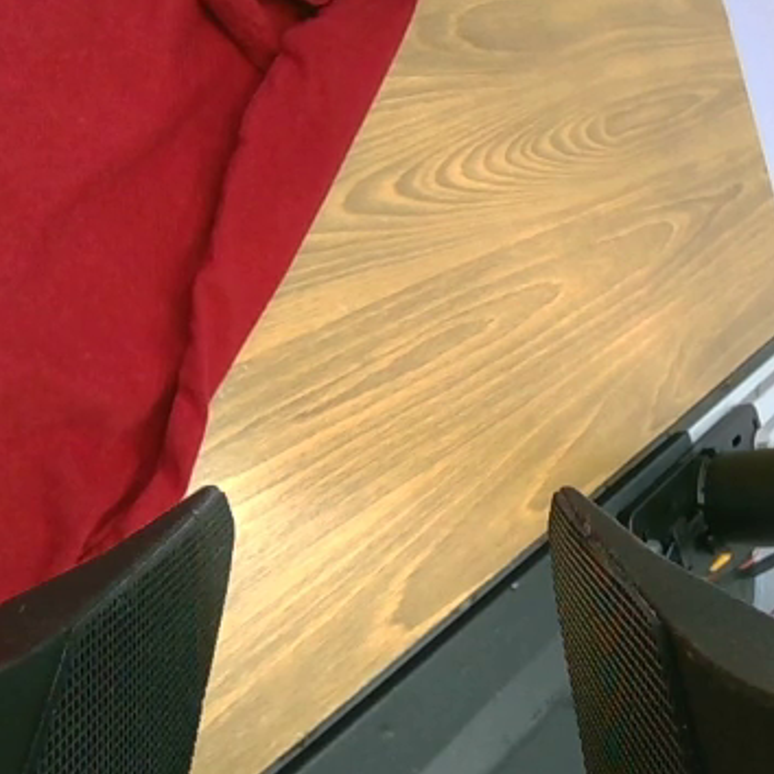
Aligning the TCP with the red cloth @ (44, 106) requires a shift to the left.
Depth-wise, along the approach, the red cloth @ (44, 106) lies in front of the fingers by 6.7 inches.
